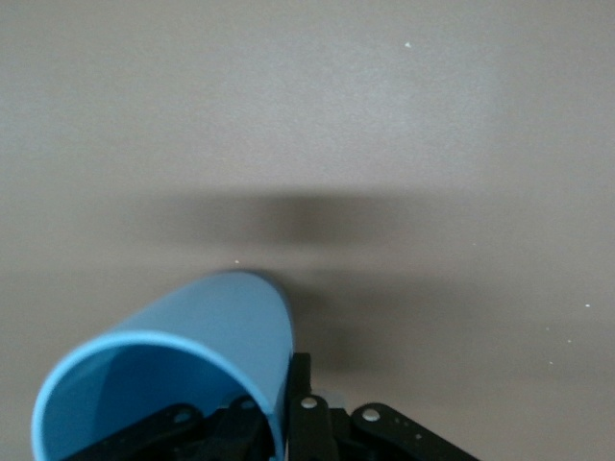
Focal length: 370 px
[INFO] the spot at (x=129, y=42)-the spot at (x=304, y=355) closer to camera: the spot at (x=304, y=355)
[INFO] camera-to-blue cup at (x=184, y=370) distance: 7 inches
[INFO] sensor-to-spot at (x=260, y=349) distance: 5 inches
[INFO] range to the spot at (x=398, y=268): 8 inches
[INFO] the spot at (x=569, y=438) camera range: 9 inches
